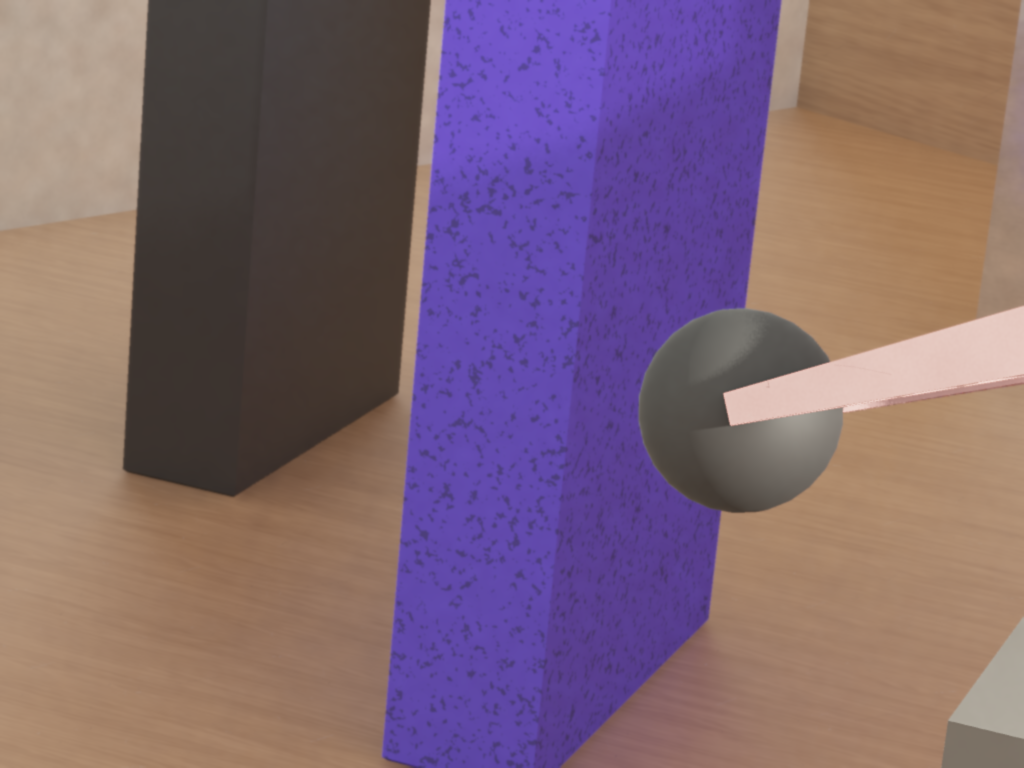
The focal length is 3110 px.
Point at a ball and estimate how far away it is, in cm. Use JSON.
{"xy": [701, 417], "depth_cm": 69.5}
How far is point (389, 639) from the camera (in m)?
3.04
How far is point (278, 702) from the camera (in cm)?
287.7
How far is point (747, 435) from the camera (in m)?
0.69
